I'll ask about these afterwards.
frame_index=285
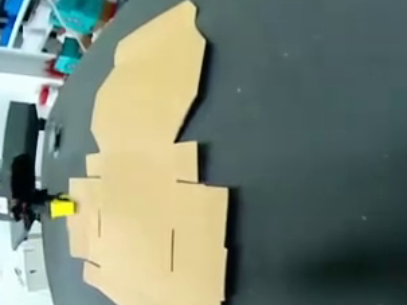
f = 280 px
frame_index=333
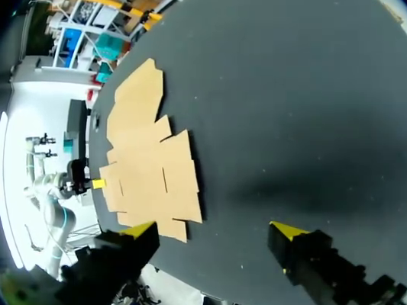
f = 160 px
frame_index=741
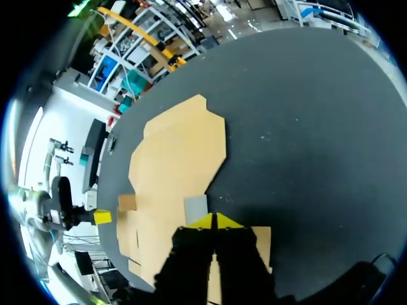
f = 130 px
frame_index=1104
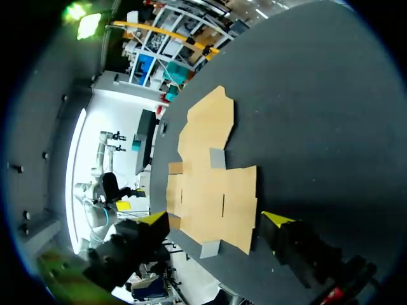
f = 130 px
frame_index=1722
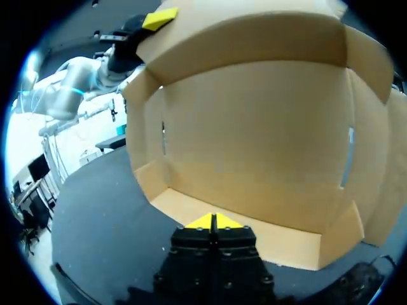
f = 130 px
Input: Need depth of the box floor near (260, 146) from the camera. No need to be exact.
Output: about 4 in
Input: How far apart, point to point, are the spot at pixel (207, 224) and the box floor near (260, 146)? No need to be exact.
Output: about 3 in
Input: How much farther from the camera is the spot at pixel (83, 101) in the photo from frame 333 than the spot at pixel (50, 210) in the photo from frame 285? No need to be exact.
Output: 30 in
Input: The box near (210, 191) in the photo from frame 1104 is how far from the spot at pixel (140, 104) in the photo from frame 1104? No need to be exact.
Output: about 149 in
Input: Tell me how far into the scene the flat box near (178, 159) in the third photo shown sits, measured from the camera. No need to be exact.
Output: about 8 in
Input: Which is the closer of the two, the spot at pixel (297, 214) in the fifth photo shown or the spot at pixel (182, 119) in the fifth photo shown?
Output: the spot at pixel (297, 214) in the fifth photo shown
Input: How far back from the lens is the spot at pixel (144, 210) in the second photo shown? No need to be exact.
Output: about 13 in
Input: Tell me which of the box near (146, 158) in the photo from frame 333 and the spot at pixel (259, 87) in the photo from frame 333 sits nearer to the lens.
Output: the spot at pixel (259, 87) in the photo from frame 333
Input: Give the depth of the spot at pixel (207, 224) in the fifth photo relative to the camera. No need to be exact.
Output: about 4 in
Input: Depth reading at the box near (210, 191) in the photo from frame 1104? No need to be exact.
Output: about 11 in
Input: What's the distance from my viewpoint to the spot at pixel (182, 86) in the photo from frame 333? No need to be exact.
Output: about 10 in
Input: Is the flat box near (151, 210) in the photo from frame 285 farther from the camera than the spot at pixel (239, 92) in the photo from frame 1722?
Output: yes
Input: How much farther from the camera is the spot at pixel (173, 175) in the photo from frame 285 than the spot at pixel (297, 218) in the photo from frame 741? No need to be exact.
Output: 7 in
